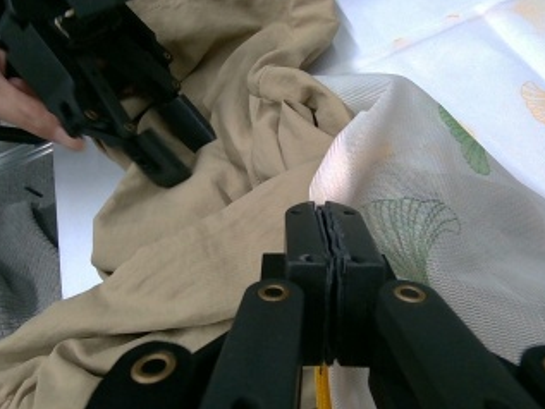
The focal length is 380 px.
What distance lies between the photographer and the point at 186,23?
0.283 m

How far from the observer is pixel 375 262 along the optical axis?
0.076m

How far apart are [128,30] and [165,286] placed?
0.168 meters

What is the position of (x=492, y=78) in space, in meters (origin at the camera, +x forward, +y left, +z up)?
(0.249, -0.150, 0.086)

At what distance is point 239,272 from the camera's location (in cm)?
19.5

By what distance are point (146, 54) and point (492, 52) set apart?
240 mm

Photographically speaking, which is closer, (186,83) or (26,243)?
(186,83)

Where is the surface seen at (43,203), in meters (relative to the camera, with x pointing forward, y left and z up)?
(0.436, 0.264, 0.001)

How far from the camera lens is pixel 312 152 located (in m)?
0.220

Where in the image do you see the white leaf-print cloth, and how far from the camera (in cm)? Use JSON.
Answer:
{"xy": [520, 153], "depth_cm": 22.2}

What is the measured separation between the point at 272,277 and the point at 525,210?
17.4 centimetres

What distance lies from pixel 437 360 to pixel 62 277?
0.276 meters

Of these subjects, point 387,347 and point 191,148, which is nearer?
point 387,347

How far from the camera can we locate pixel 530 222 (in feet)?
0.636

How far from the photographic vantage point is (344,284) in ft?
0.250

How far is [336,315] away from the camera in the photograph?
79mm

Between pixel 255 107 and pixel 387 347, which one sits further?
pixel 255 107

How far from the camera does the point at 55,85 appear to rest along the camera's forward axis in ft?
0.648
